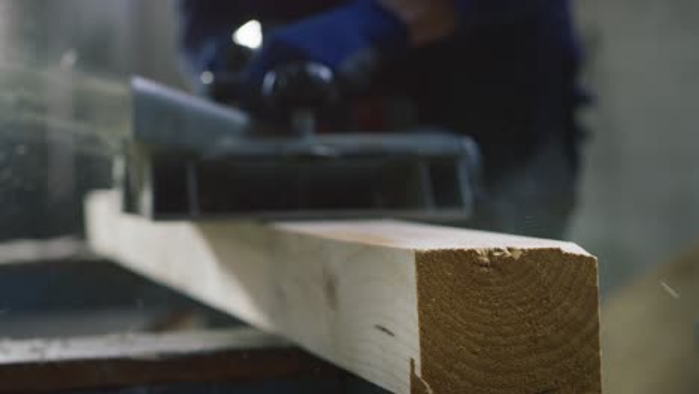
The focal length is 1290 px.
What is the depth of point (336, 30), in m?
1.138
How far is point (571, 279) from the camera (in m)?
0.682
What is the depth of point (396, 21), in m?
1.160
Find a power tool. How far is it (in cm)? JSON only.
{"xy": [287, 157], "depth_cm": 101.2}
